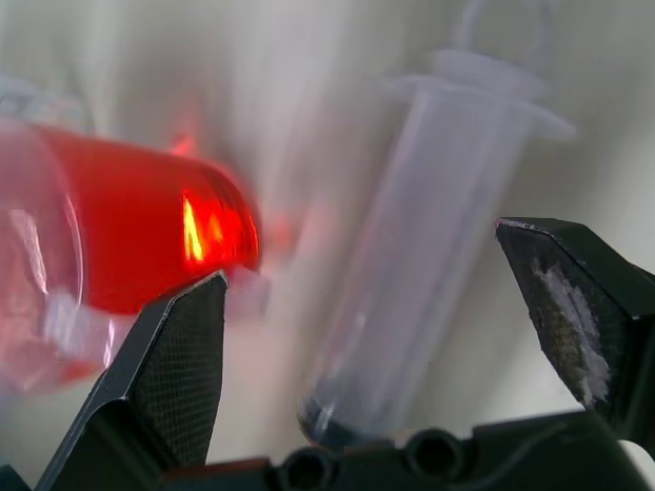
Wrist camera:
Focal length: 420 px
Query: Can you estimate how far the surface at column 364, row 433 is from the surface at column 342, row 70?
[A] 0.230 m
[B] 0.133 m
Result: [B] 0.133 m
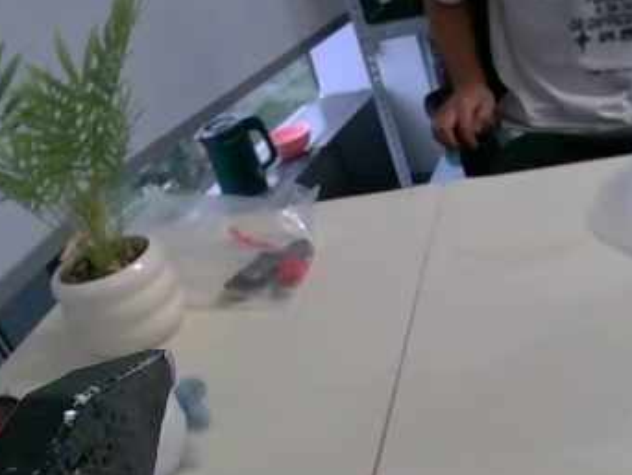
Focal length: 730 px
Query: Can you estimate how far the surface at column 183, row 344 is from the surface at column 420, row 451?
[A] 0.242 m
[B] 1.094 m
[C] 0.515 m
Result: [A] 0.242 m
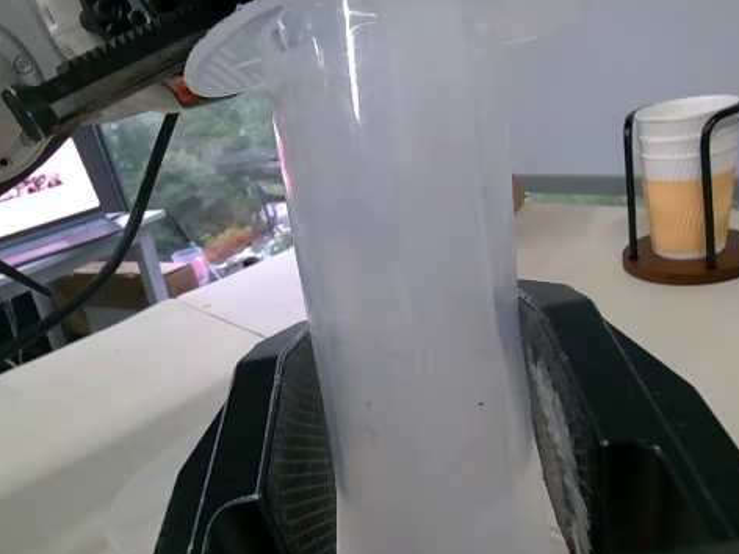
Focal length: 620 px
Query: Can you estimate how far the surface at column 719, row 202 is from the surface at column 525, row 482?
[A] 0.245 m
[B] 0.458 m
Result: [B] 0.458 m
